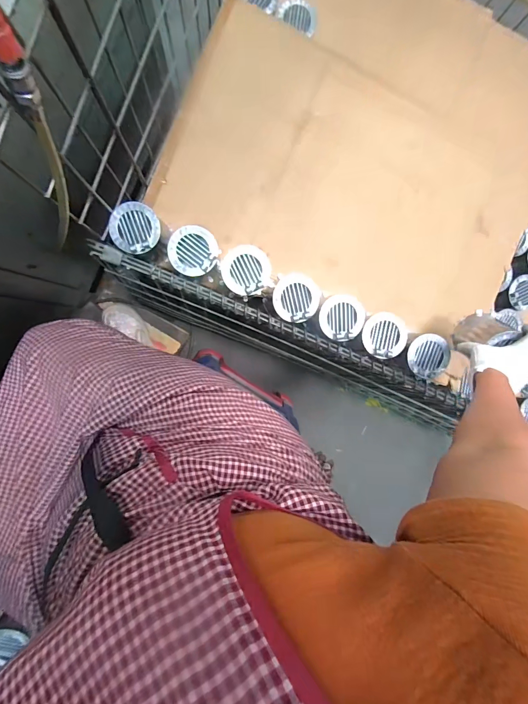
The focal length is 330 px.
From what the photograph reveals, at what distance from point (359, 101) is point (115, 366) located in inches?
27.55

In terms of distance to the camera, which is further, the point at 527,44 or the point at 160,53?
the point at 527,44

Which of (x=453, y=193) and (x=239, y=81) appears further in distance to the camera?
(x=453, y=193)

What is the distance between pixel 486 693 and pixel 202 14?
925 mm

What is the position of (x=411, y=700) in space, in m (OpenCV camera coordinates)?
(0.056, 0.132, 0.123)

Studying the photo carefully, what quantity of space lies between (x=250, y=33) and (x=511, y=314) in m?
0.847

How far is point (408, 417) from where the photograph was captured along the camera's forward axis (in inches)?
45.07

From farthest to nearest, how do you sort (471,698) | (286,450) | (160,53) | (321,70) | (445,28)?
(445,28), (321,70), (160,53), (286,450), (471,698)

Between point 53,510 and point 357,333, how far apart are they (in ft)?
1.821

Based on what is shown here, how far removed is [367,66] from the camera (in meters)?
0.846

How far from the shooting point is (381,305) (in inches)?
29.33

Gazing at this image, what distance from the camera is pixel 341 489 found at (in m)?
1.101

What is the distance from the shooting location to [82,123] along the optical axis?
405mm

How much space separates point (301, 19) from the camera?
69.7 centimetres

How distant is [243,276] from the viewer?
594 millimetres

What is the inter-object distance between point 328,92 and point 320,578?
0.815 m

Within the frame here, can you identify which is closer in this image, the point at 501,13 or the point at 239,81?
the point at 239,81

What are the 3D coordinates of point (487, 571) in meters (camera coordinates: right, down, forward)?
(0.107, 0.105, 0.156)

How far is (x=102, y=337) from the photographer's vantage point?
504 millimetres

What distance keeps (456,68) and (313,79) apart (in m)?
0.458

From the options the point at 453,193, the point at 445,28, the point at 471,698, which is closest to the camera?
the point at 471,698

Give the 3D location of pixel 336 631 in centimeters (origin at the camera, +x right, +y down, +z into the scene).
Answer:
(3.3, 12.8, 14.9)

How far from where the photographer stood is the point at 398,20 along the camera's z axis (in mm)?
820
